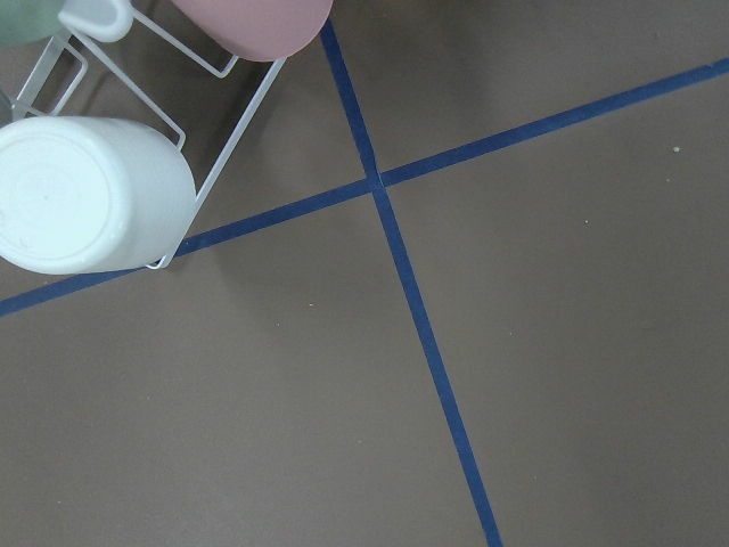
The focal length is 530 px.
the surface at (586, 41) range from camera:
346 millimeters
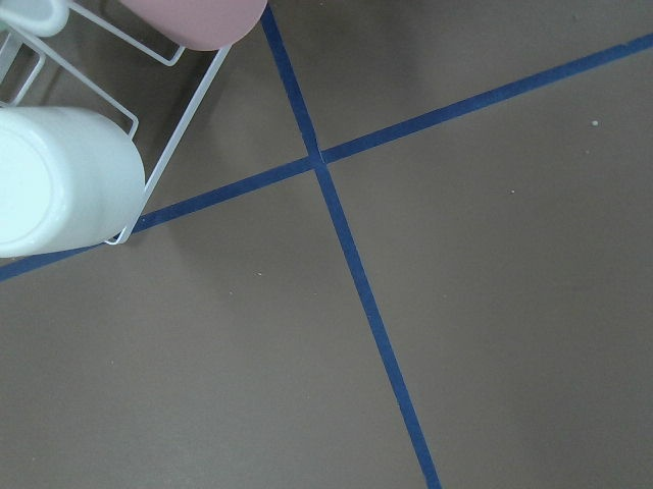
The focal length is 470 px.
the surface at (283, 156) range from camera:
339 millimeters
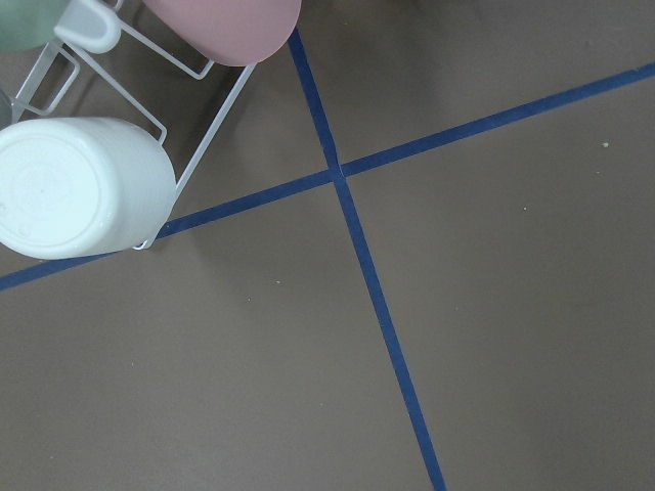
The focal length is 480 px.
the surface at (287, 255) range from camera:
357 millimeters
